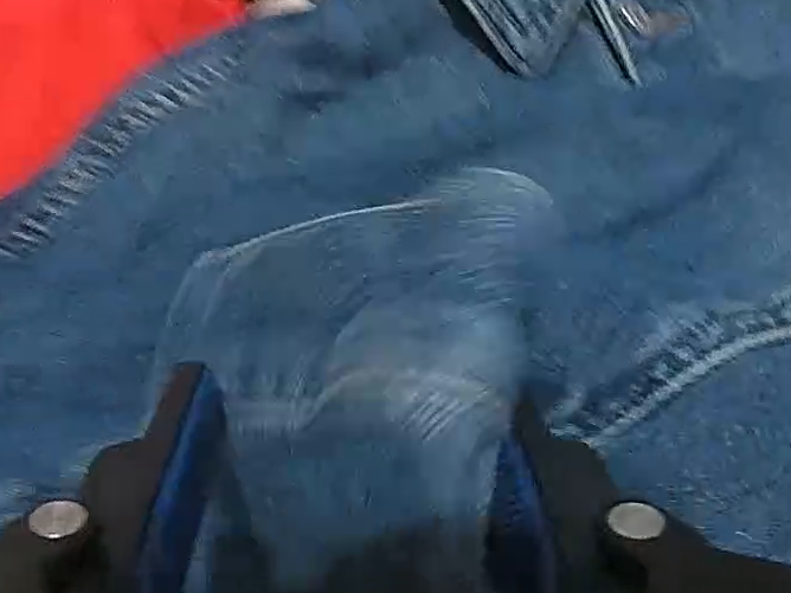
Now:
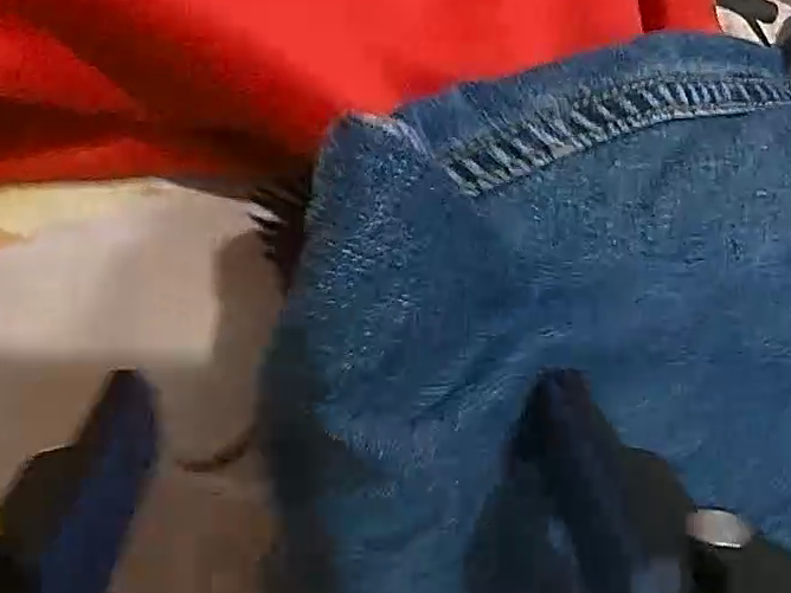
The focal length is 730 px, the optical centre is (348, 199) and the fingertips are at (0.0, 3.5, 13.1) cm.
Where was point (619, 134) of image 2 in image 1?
[123, 154]
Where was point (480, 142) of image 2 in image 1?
[30, 212]
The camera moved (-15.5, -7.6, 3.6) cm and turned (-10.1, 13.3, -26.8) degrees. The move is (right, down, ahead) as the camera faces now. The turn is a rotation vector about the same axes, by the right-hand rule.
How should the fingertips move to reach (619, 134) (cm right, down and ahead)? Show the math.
Match in image 1: (123, 154)
Lens distortion: small
Without the rotation = (123, 154) rotated by (10.1, -13.3, 26.8) degrees = (-3, -141)
Shift in x = -3 - 619 = -622 px
Pixels from centre = -3 - 348 = -351 px
Depth = (focal length · move right - pixels from centre · move ahead) / shift = (730 · (-15.5) - (-351) · 3.6) / (-622) = (-11315 - (-1263.6)) / (-622) = -10051.4 / (-622) = 16.2 cm
Right of the camera ≈ 6.3 cm
Down from the camera ≈ -1.5 cm
Offset = (right, down, depth) - fingertips = (6.3, -1.5, 16.2) - (0.0, 3.5, 13.1) = (6.3, -5.0, 3.1) cm
Between the fingers? no
